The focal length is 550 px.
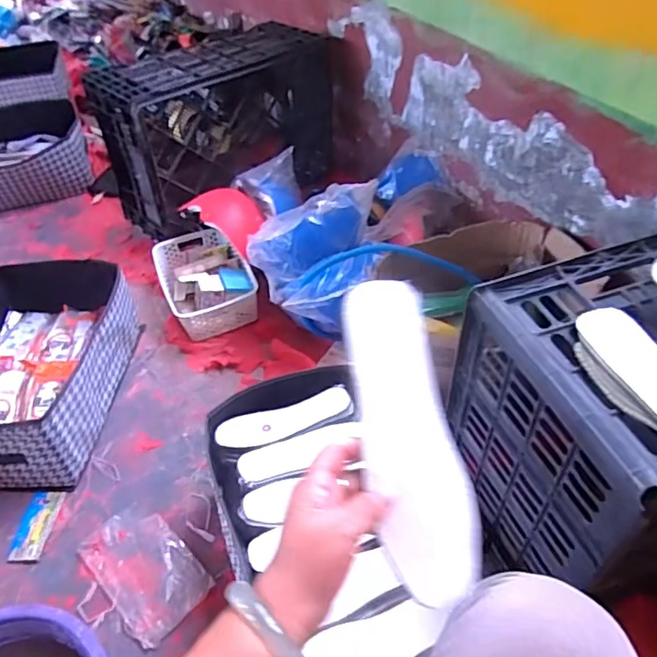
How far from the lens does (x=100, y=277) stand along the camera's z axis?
1.198 m

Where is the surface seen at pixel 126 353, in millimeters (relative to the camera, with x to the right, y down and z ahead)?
(-428, 54, 1152)

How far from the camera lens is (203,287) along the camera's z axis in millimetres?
1217

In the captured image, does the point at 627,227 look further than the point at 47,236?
No

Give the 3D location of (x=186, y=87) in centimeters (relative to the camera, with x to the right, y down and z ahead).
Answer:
(-32.5, -55.1, 125.6)

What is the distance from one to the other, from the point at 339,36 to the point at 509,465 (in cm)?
136.6

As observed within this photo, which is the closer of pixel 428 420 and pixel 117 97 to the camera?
pixel 428 420

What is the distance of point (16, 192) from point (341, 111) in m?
1.001

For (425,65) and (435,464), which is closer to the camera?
(435,464)

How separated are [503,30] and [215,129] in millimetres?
718

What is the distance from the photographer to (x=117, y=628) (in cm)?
80.5

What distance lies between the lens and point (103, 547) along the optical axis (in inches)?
34.66

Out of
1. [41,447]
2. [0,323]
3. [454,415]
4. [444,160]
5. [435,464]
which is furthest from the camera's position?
[444,160]

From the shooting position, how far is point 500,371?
61.2 centimetres

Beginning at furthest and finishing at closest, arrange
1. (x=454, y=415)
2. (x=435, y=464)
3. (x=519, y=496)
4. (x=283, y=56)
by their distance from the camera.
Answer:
(x=283, y=56), (x=454, y=415), (x=519, y=496), (x=435, y=464)

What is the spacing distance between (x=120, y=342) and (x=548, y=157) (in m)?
0.904

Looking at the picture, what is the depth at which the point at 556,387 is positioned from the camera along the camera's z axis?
50.5 centimetres

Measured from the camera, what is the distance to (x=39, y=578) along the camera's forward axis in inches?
34.00

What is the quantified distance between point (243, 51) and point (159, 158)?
0.415 meters

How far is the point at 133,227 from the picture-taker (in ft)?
5.066

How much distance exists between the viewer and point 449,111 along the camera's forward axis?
4.020 feet

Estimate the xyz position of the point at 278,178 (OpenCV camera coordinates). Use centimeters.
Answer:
(-12.5, -37.1, 136.2)

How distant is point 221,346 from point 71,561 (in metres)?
0.503
